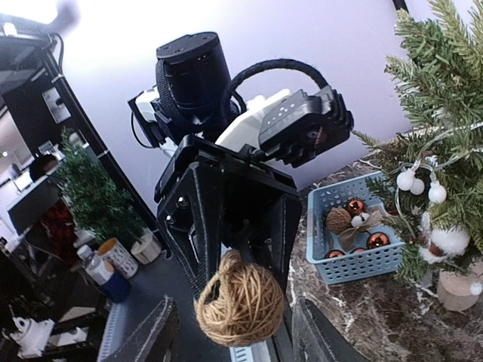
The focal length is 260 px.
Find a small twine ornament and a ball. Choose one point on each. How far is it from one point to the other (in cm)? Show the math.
Small twine ornament: at (337, 220), depth ~ 49.7 cm
Ball: at (240, 302), depth ~ 12.2 cm
Offset in the image plane ~ 20.9 cm
Depth offset = 49.7 - 12.2 = 37.5 cm
Total distance = sqrt(offset in the image plane**2 + depth offset**2) = sqrt(20.9**2 + 37.5**2) = 42.9 cm
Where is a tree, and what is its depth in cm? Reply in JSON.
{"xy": [445, 113], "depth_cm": 17.1}
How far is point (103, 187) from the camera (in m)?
0.657
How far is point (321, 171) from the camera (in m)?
0.733
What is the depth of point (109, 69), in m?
0.578
